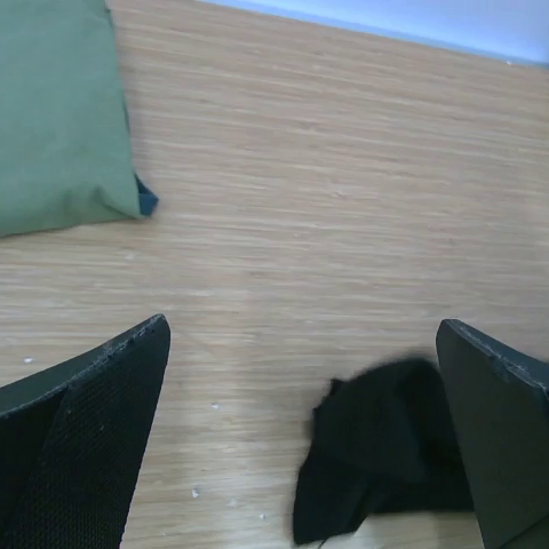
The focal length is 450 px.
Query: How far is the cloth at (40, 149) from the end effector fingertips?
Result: The gap is 276 millimetres.
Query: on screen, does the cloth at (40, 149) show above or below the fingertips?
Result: The cloth at (40, 149) appears above the fingertips in the shot.
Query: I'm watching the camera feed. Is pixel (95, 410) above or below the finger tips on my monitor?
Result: Pixel (95, 410) appears below the finger tips in the picture.
